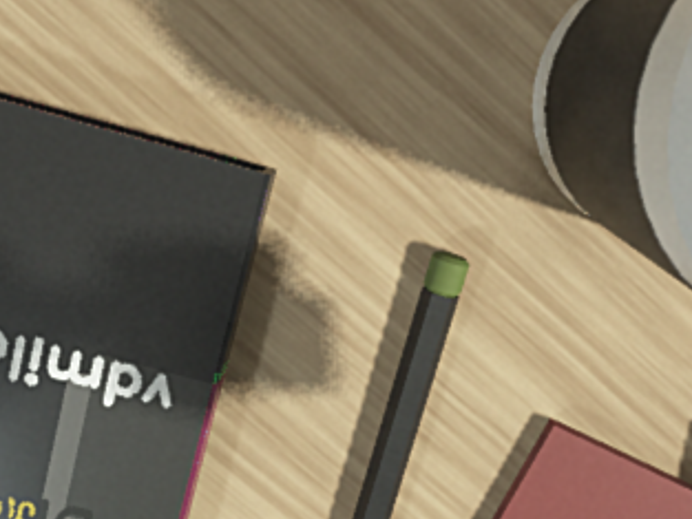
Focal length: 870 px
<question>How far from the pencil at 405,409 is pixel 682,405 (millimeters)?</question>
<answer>64mm</answer>
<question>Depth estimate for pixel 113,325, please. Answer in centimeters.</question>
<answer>18.7cm</answer>
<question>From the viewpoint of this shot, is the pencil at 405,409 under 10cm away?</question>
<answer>no</answer>
